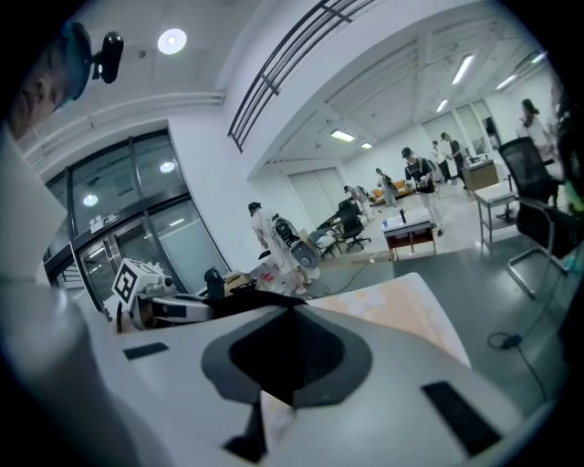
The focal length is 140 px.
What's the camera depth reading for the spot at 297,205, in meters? 3.65 m
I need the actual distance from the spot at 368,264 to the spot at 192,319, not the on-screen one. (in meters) 2.19 m
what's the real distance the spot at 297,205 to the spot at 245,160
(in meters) 1.74 m
